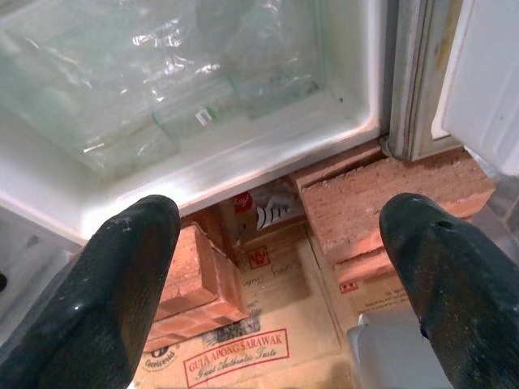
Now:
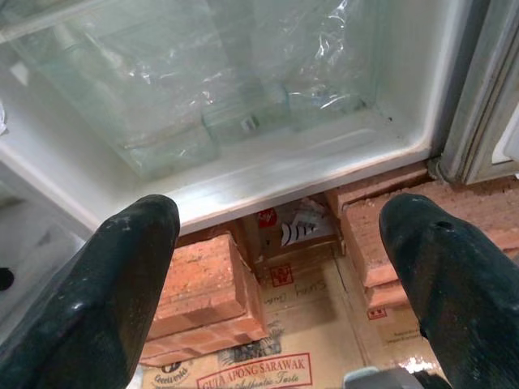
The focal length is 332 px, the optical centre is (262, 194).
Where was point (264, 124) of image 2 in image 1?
[221, 114]
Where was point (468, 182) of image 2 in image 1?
[413, 158]
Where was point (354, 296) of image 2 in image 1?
[327, 272]
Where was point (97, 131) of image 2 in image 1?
[53, 137]
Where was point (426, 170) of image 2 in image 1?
[380, 148]
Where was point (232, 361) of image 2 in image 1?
[215, 341]
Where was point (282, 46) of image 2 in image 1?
[222, 38]
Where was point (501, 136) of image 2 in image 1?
[434, 113]
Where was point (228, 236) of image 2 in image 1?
[194, 227]
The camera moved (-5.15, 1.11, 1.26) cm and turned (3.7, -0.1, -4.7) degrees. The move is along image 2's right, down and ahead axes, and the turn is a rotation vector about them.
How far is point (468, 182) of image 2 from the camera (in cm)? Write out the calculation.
Same point in image 1: (413, 158)
Lens distortion: small
Corrected for the turn = (413, 158) rotated by (-3.7, 0.1, 4.7) degrees = (415, 192)
Disparity in x = 415 - 468 = -53 px
Pixels from centre = 415 - 262 = 153 px
Depth = (focal length · move right - pixels from centre · move ahead) / disparity = (332 · (-5.15) - 153 · 1.26) / (-53) = (-1709.8 - 192.78) / (-53) = -1902.58 / (-53) = 35.9 cm
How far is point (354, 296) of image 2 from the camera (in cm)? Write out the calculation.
Same point in image 1: (327, 272)
Lens distortion: small
Corrected for the turn = (327, 272) rotated by (-3.7, 0.1, 4.7) degrees = (321, 300)
Disparity in x = 321 - 354 = -33 px
Pixels from centre = 321 - 262 = 59 px
Depth = (focal length · move right - pixels from centre · move ahead) / disparity = (332 · (-5.15) - 59 · 1.26) / (-33) = (-1709.8 - 74.34) / (-33) = -1784.14 / (-33) = 54.1 cm
